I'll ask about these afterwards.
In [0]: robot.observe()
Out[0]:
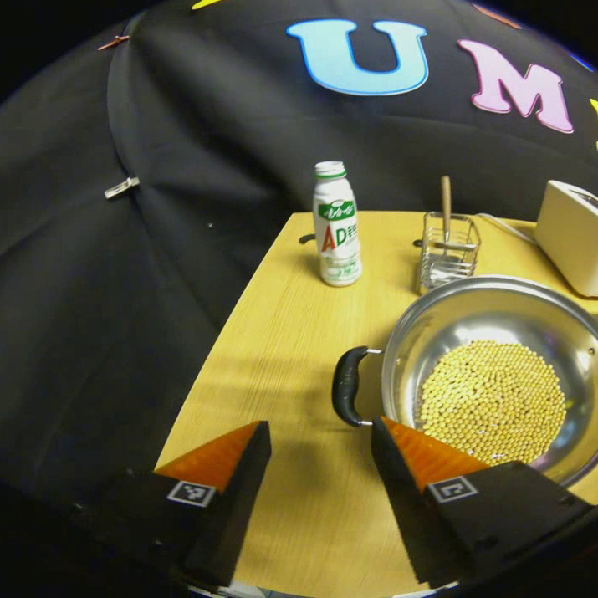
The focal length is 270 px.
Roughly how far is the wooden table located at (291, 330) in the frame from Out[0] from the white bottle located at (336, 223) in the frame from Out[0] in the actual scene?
16.5 centimeters
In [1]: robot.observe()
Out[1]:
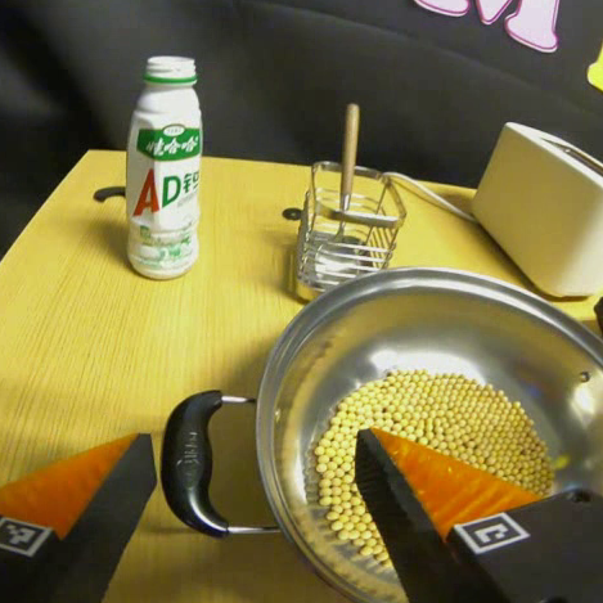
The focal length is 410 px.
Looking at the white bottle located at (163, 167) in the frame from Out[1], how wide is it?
5.4 centimeters
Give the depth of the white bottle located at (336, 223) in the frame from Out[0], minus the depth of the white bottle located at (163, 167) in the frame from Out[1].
4.3 centimeters
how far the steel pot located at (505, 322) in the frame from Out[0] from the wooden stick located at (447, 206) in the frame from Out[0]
20.8 centimeters
